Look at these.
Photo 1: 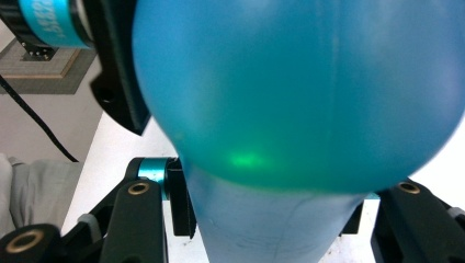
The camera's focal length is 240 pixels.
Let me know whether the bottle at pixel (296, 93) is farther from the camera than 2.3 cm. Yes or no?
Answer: Yes
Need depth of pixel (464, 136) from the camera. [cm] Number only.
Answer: 28.8
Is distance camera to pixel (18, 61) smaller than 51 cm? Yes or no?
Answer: No
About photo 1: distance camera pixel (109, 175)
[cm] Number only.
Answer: 26.1
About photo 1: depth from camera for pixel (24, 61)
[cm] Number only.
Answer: 123.9
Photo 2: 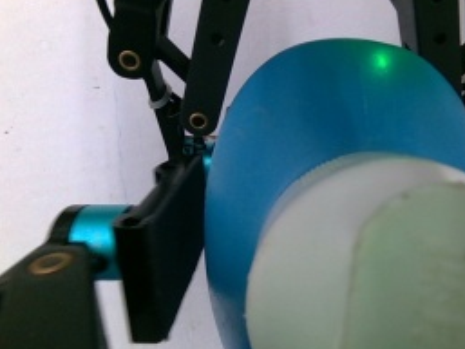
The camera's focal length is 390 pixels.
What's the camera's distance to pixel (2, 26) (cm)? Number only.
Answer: 30.1
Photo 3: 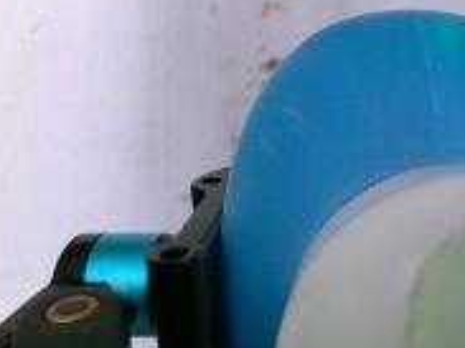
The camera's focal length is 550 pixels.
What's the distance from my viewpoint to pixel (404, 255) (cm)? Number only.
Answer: 5.5
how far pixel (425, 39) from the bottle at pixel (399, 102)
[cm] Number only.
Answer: 1.4
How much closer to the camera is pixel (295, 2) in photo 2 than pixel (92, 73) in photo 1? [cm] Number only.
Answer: 96.7
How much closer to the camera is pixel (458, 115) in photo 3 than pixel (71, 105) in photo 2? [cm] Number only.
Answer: 22.4
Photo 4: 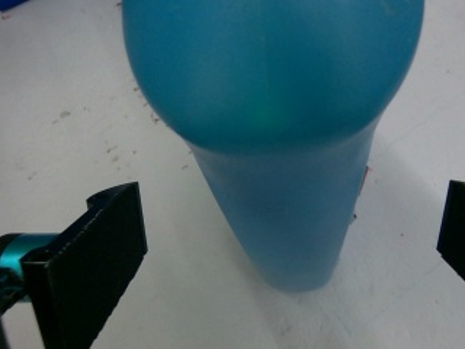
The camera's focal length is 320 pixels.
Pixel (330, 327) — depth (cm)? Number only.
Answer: 16.7
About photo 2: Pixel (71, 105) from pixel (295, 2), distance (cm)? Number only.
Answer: 17.7
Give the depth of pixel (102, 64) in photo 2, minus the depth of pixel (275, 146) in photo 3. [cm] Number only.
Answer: 20.9
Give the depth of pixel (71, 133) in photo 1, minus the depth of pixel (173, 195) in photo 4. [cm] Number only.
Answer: 78.5
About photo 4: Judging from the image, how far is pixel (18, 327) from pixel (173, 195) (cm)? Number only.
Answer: 12.1
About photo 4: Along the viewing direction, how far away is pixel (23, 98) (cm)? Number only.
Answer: 30.1
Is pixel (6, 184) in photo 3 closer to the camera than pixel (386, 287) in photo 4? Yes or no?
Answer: No
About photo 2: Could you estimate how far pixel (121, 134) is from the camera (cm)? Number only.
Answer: 29.6
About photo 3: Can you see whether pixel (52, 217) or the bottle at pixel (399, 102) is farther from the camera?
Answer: pixel (52, 217)
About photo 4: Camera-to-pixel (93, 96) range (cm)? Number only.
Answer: 28.4
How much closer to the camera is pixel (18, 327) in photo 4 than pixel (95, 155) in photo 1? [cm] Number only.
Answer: 7.5
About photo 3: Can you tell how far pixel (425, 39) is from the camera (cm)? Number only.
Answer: 8.3
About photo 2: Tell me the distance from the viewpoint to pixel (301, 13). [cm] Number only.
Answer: 27.9
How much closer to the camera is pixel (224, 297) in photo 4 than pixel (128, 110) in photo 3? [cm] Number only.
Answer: 16.4
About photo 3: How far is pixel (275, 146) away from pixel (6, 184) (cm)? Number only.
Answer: 31.3
